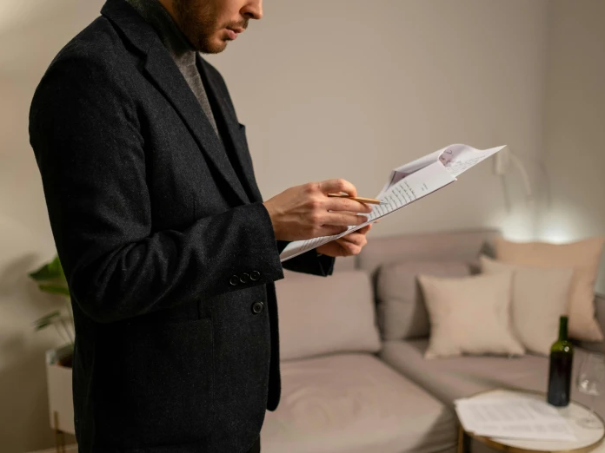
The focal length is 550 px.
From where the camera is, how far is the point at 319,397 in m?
2.05

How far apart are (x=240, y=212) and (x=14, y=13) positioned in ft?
6.12

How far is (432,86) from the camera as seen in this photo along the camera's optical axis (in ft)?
9.36

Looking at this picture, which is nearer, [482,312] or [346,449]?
[346,449]

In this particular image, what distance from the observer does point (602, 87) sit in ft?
8.85

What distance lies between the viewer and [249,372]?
100 cm

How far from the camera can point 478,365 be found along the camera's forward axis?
2.24 metres

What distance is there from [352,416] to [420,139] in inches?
60.8

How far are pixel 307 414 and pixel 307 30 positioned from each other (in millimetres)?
1700

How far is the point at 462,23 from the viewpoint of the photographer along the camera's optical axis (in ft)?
9.32

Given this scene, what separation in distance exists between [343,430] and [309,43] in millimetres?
1715

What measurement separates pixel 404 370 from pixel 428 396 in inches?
10.1

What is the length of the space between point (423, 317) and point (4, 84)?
2.03 metres

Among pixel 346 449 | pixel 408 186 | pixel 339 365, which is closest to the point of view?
pixel 408 186

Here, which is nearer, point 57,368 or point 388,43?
point 57,368

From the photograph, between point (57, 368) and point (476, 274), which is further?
point (476, 274)

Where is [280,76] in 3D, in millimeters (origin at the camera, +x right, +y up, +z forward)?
(-103, 699, 2572)

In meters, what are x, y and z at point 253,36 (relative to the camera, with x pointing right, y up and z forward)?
(-0.22, 0.86, 2.49)

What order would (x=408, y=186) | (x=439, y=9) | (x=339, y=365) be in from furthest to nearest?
1. (x=439, y=9)
2. (x=339, y=365)
3. (x=408, y=186)

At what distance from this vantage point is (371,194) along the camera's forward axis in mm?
2798

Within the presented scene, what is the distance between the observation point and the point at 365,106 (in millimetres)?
2750

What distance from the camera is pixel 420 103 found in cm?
285

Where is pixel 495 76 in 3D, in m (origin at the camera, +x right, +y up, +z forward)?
(1.05, 0.81, 2.97)
